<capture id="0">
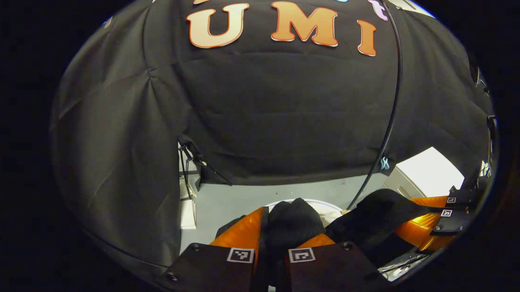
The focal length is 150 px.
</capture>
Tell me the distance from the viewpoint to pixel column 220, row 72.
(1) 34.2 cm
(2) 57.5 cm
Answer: (2)
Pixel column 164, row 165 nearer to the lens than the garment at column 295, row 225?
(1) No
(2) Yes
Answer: (1)
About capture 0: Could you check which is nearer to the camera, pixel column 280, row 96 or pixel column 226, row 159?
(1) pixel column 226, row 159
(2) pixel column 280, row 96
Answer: (2)
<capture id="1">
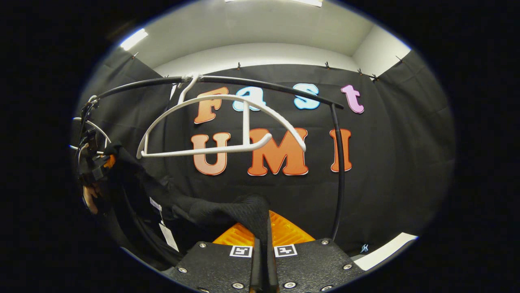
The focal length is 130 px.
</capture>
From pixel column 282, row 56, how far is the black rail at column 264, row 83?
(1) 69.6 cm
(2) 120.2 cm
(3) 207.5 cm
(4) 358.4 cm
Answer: (2)
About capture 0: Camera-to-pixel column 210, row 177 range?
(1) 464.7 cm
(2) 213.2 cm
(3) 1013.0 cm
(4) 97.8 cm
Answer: (4)
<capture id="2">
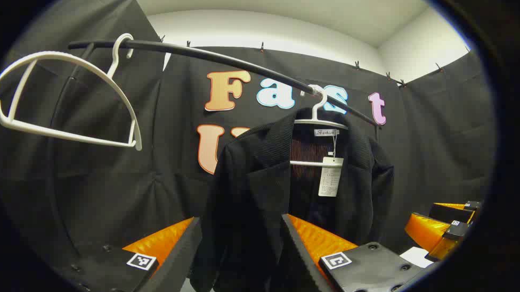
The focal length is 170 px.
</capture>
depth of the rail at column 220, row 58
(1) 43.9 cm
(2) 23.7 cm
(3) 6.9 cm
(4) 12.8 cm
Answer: (2)
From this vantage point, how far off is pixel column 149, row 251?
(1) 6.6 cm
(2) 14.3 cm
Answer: (1)
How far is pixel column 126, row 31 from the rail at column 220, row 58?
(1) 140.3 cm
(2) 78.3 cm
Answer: (2)
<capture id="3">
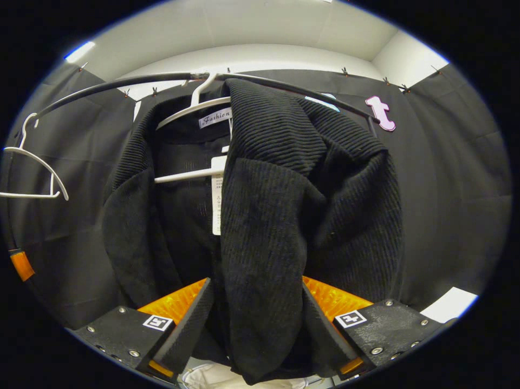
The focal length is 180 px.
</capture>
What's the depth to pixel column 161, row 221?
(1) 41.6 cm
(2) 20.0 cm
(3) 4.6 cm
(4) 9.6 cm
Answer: (2)
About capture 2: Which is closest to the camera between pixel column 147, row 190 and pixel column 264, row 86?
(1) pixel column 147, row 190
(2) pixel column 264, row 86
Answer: (1)
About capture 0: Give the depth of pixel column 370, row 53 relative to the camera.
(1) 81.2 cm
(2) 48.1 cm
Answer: (2)
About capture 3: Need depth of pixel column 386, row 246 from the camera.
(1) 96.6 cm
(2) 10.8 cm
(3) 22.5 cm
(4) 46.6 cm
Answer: (2)
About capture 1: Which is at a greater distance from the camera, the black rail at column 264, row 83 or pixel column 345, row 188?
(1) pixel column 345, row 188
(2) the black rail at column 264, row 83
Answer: (1)
